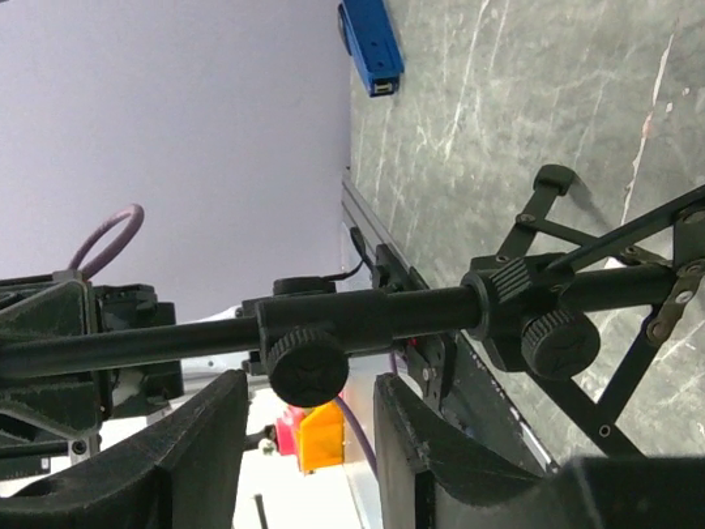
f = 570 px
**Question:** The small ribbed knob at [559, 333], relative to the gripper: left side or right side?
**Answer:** Right

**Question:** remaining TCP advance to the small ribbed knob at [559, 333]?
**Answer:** 1.7 centimetres

